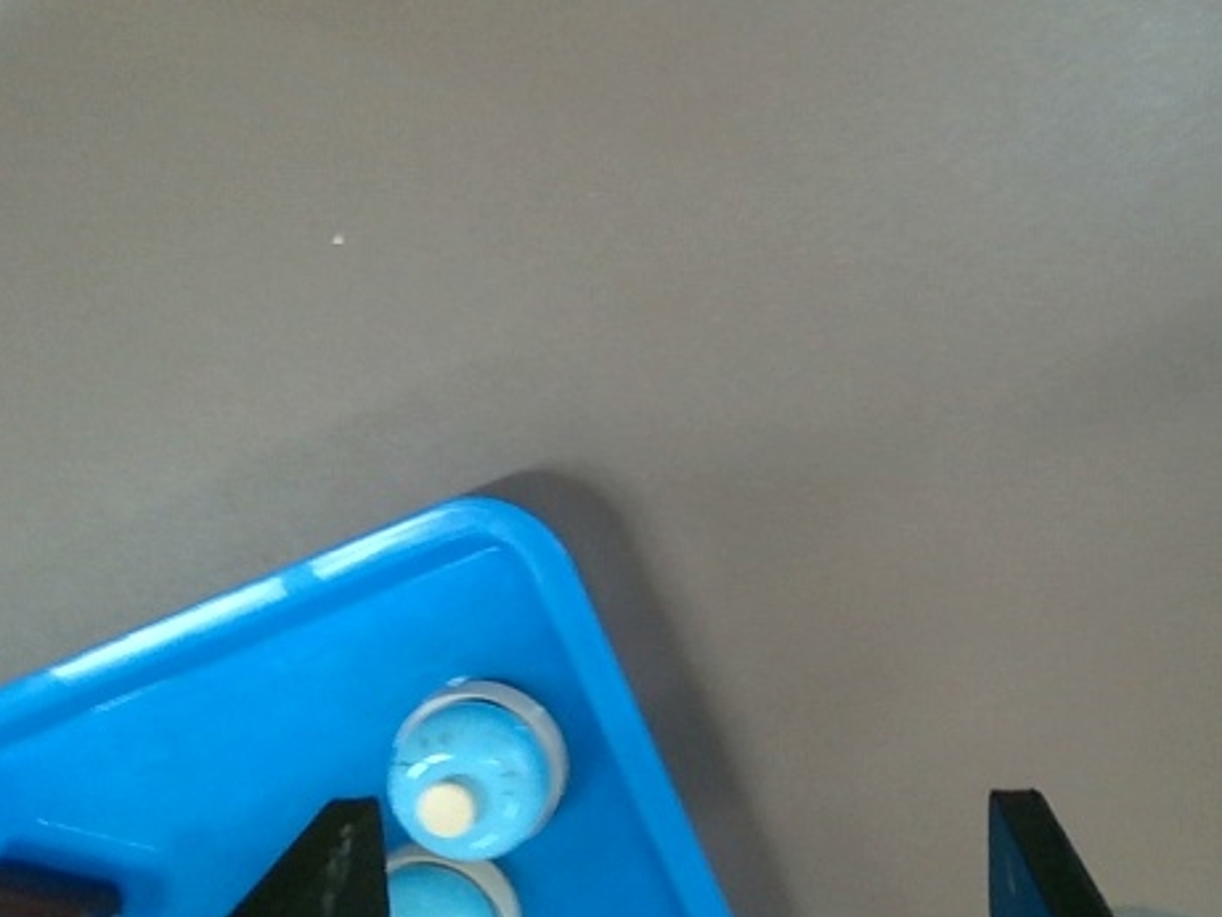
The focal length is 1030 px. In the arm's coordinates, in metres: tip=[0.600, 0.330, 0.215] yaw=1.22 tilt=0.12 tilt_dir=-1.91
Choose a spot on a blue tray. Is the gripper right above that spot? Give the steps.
Blue tray: pixel (155, 764)
Where the gripper would land: (792, 531)
Gap right in the image ≈ -0.259 m
Gap up in the image ≈ -0.098 m
Image right, in the arm's axes = (cos(yaw), sin(yaw)) = (cos(1.22), sin(1.22)) = (0.344, 0.939)
Image up, in the arm's axes = (-sin(yaw), cos(yaw)) = (-0.939, 0.344)
Move = gap right · image right + gap up · image up = -0.259 · (0.344, 0.939) + (-0.098) · (-0.939, 0.344) = (0.003, -0.277) m
Target = tip + move = (0.600, 0.330) + (0.003, -0.277) = (0.603, 0.053) m
Length of the move = √(0.003² + (-0.277)²) = 0.277 m
Lined up (within 0.02 m)? 0.277 ≥ 0.02, so no
